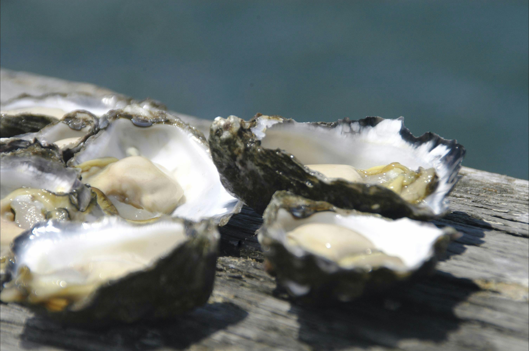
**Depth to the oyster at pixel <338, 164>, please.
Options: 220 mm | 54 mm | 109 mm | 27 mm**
220 mm

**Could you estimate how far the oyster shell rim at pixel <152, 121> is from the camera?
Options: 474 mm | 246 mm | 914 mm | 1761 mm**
246 mm

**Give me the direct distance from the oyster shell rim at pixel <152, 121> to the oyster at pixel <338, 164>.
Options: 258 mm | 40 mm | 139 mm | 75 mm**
75 mm

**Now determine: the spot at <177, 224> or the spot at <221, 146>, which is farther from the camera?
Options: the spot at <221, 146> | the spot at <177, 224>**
the spot at <221, 146>

